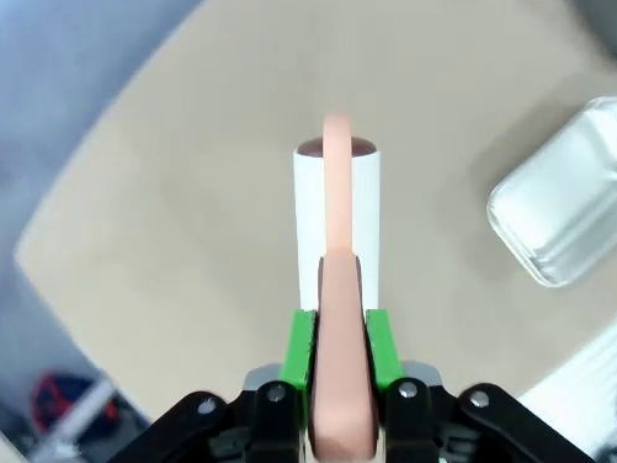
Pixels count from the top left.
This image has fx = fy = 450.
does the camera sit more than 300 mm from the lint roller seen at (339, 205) nope
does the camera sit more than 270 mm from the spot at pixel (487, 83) yep
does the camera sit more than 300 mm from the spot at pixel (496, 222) yep
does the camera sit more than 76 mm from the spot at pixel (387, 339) yep
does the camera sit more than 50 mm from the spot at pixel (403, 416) yep
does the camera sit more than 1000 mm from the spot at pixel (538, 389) nope
